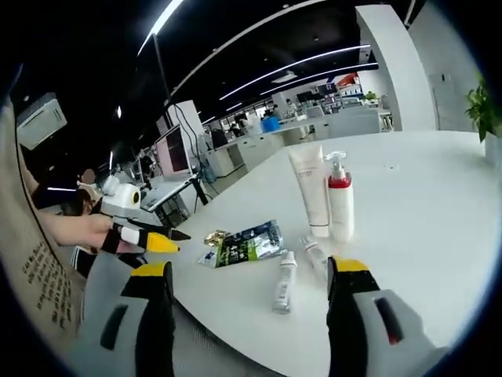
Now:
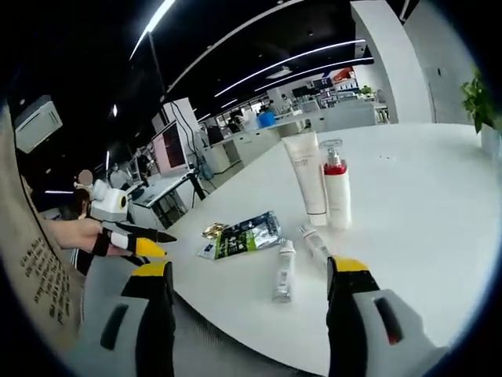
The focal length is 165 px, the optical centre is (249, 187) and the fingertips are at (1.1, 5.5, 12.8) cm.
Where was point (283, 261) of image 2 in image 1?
[284, 273]
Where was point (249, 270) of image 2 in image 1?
[250, 280]
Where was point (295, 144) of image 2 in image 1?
[299, 155]
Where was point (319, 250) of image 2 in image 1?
[320, 263]
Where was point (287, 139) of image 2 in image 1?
[291, 148]
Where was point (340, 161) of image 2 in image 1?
[344, 174]
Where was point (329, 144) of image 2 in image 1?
[333, 156]
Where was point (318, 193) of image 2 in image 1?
[321, 205]
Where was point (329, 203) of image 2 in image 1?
[332, 215]
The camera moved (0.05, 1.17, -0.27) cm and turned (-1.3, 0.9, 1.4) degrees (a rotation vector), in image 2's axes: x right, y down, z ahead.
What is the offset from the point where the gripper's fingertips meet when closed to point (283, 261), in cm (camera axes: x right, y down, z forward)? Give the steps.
In image 1: (284, 273)
Lens distortion: too large to triangulate
Estimated depth: about 23.6 cm
Right of the camera: about 5.3 cm
Down from the camera: about 11.6 cm
From the fingertips = (right, down, depth) - fingertips = (5.3, 11.6, 23.6) - (1.1, 5.5, 12.8) = (4.2, 6.1, 10.8) cm
Between the fingers? no
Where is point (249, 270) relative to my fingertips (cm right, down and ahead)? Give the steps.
In image 1: (250, 280)
Lens distortion: too large to triangulate
Estimated depth: about 27.7 cm
Right of the camera: about 0.0 cm
Down from the camera: about 15.3 cm
From the fingertips = (right, down, depth) - fingertips = (0.0, 15.3, 27.7) - (1.1, 5.5, 12.8) = (-1.1, 9.8, 14.9) cm
Between the fingers? no
